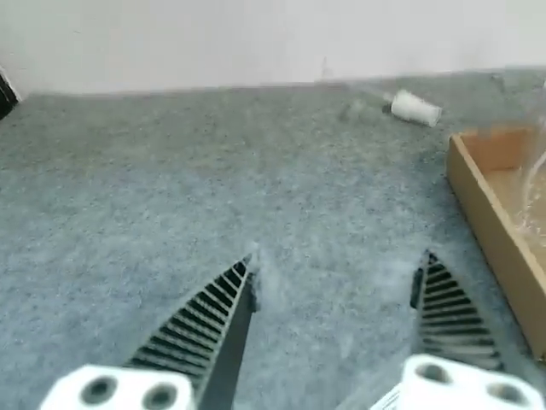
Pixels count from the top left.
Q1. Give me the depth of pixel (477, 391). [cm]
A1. Estimated at 7.1 centimetres.

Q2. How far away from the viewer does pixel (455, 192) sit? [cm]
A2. 28.7 centimetres.

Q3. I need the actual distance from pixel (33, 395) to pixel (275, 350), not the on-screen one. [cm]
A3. Close to 15.0 centimetres.

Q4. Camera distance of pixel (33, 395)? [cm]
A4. That's 23.3 centimetres.

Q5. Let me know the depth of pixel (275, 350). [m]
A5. 0.229 metres from the camera.

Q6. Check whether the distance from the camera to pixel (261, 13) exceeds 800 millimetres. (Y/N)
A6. N

